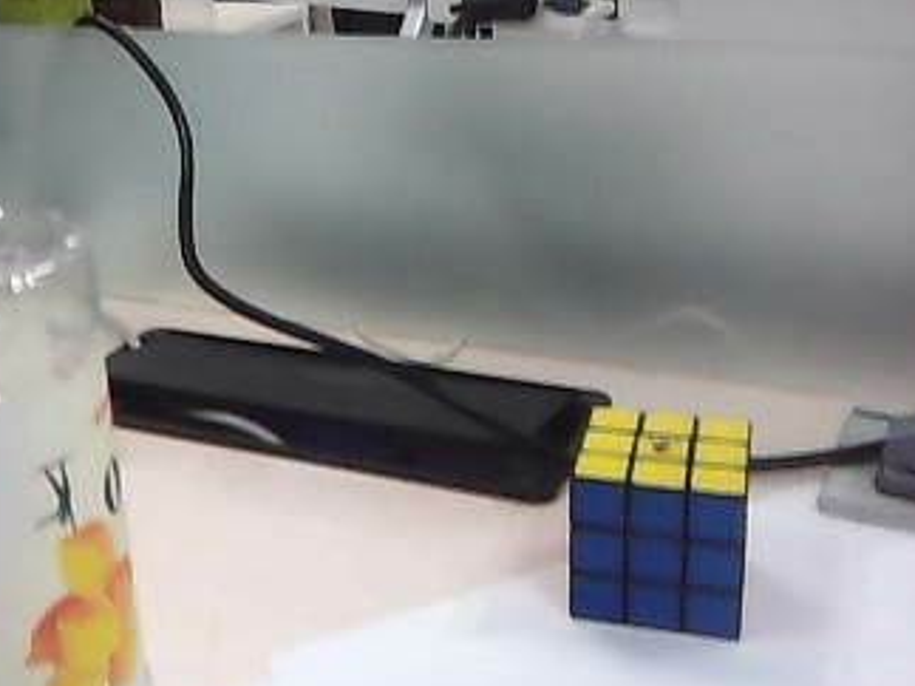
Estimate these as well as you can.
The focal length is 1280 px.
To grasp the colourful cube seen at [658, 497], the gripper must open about 0.057 m.
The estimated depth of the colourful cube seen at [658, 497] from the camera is 0.431 m.
